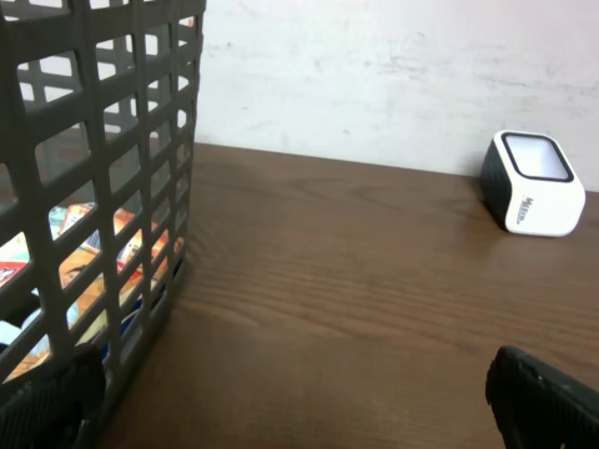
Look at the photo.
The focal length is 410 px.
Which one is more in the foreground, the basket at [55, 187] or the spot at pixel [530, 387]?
spot at pixel [530, 387]
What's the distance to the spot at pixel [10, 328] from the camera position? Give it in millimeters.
206
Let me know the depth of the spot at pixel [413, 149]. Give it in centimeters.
59.9
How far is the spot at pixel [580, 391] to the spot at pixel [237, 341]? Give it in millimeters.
265
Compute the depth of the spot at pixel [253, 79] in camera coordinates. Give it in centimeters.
56.6
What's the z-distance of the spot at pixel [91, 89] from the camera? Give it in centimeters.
13.1
